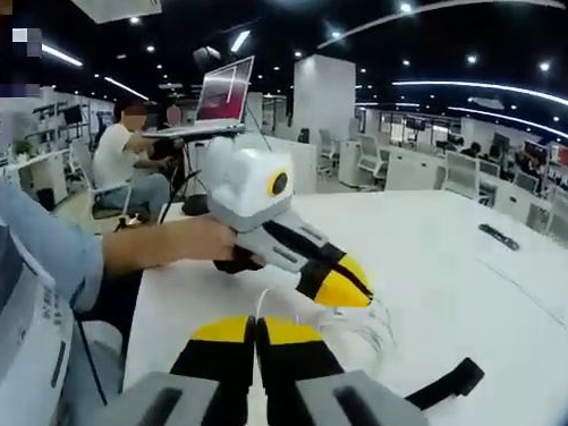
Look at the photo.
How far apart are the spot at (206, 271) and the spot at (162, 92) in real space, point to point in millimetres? 6431 mm
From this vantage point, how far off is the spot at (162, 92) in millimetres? 5035 mm
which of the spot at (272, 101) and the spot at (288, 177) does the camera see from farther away the spot at (272, 101)
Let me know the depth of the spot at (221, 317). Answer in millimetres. 237 mm
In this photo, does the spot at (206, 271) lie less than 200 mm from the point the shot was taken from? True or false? false
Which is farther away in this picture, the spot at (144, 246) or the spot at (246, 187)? the spot at (144, 246)
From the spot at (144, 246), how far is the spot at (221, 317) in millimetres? 152 mm
